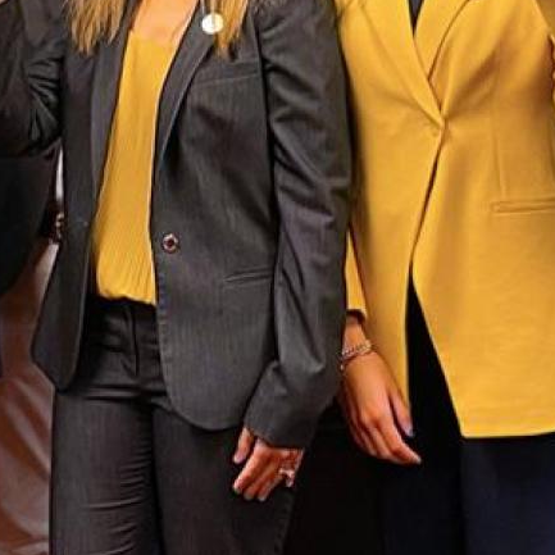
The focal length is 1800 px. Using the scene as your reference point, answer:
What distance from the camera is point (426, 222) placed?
247 centimetres

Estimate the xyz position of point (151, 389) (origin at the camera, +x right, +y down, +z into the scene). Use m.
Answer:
(-0.17, 0.15, 2.40)

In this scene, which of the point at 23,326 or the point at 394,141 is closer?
the point at 394,141

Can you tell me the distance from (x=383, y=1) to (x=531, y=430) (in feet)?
2.02

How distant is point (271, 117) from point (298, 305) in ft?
0.82

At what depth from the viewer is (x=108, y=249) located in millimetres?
2409

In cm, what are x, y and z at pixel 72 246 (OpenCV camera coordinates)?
(-28, -4, 243)

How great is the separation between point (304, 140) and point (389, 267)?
26 cm

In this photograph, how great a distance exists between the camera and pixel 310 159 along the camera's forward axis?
92.3 inches

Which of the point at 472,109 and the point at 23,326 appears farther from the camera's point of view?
the point at 23,326

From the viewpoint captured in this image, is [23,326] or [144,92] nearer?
[144,92]

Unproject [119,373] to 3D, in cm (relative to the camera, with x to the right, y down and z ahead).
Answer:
(-21, 13, 242)

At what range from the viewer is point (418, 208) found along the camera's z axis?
247 cm

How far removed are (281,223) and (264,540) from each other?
1.41 feet

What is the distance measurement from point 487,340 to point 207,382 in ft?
1.32

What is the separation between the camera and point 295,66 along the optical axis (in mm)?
2344

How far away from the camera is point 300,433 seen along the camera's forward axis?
7.72 feet

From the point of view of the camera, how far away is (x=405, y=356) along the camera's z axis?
2516 mm

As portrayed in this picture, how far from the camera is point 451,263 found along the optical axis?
2.49m

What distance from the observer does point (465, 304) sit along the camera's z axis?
2.49 m

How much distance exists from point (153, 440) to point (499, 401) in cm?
47
